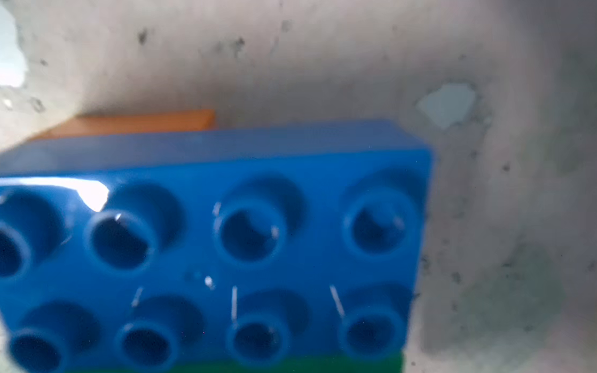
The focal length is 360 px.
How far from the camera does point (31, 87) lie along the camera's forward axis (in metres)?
0.074

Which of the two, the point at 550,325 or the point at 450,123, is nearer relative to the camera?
the point at 450,123

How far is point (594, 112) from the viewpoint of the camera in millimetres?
92

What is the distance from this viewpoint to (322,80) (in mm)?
82

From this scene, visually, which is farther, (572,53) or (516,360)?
(516,360)

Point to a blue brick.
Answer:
(201, 248)

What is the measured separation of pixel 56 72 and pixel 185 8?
0.101 ft

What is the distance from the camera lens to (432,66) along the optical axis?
84 mm

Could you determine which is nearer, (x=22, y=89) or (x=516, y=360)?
(x=22, y=89)

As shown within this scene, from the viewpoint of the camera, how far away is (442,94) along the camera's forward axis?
0.283ft

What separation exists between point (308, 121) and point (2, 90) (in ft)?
0.223

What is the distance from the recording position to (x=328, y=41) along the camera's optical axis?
8.0cm

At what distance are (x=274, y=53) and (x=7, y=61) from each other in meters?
0.057

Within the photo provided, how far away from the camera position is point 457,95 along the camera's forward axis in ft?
0.285

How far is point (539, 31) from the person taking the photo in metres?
0.085

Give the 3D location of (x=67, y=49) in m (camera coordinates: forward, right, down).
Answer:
(0.073, -0.049, -0.027)

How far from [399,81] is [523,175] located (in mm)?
39

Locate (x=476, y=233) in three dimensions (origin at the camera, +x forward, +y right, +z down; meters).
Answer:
(0.100, 0.046, 0.012)
